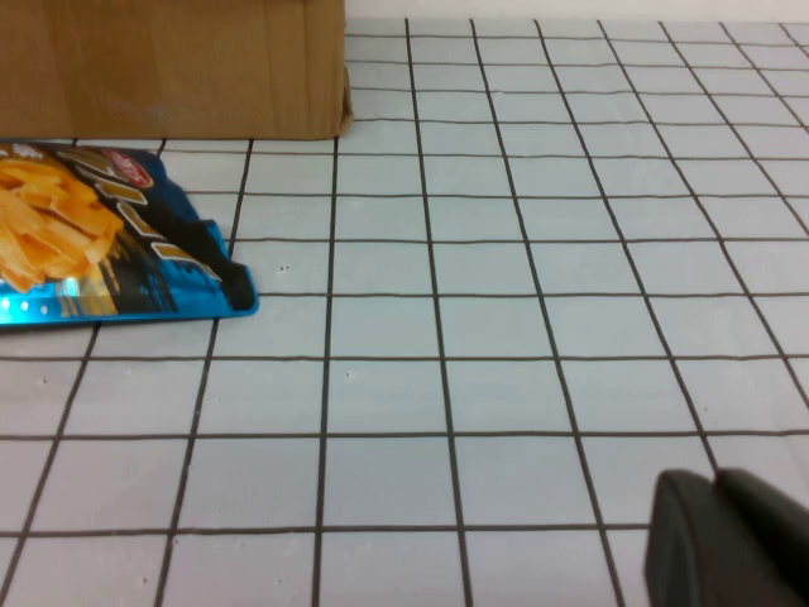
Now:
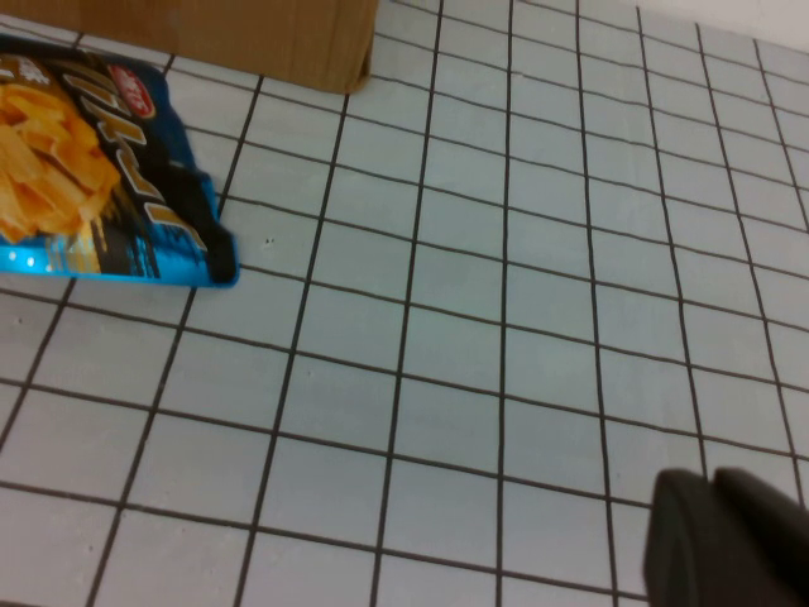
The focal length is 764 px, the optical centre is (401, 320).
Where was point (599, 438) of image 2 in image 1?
[674, 378]
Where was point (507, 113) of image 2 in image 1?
[495, 123]
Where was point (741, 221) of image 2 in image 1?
[759, 164]
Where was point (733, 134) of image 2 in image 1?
[725, 97]
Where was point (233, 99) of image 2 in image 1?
[227, 163]
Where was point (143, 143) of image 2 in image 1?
[144, 203]
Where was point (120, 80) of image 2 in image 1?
[116, 160]
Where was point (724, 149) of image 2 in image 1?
[720, 110]
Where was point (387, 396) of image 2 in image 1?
[434, 380]
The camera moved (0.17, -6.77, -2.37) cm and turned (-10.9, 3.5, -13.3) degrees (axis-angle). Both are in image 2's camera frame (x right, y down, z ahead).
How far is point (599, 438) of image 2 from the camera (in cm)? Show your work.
In image 1: (674, 378)
Lens distortion: small
With the camera's turn undone = (674, 378) rotated by (10.9, -3.5, 13.3) degrees = (618, 288)
Parallax in y = 288 - 438 = -150 px
Pixels from centre = 288 - 320 = -32 px
Depth = (focal length * move down - pixels from centre * move ahead) / parallax = (764 * (-6.77) - (-32) * (-2.37)) / (-150) = (-5172.28 - 75.84) / (-150) = -5248.12 / (-150) = 35.0 cm
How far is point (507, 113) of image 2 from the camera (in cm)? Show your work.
In image 1: (495, 123)
Lens distortion: small
With the camera's turn undone = (495, 123) rotated by (10.9, -3.5, 13.3) degrees = (516, -15)
Parallax in y = -15 - 113 = -128 px
Pixels from centre = -15 - 320 = -335 px
Depth = (focal length * move down - pixels from centre * move ahead) / parallax = (764 * (-6.77) - (-335) * (-2.37)) / (-128) = (-5172.28 - 793.95) / (-128) = -5966.23 / (-128) = 46.6 cm
